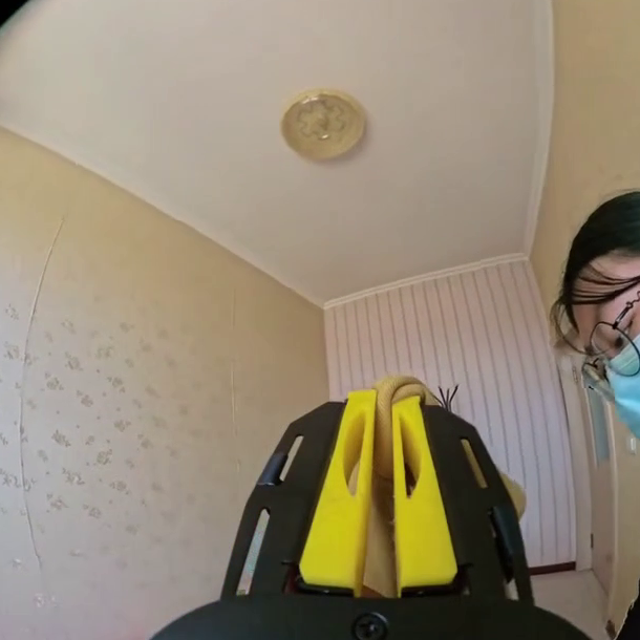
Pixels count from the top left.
Prompt: Estimate the camera's range to the spot at pixel [127, 403].
Response: Approx. 104 cm.

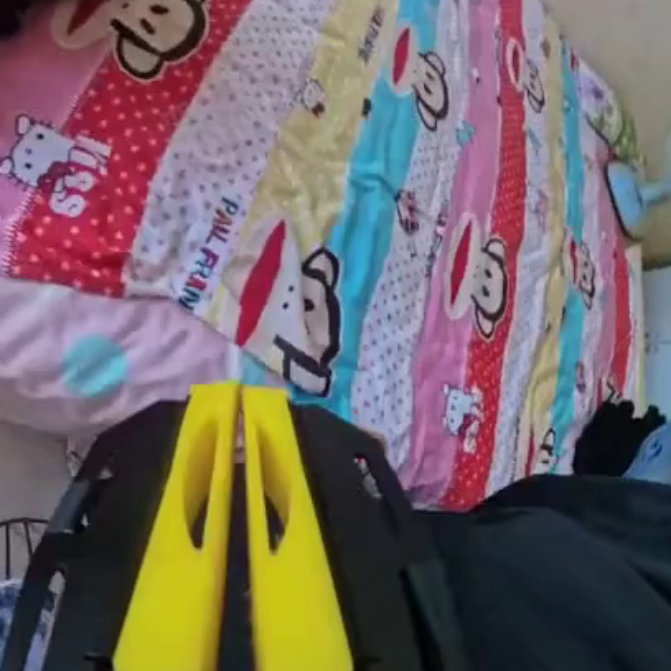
Prompt: Estimate the camera's range to the spot at pixel [546, 348].
Response: Approx. 78 cm.

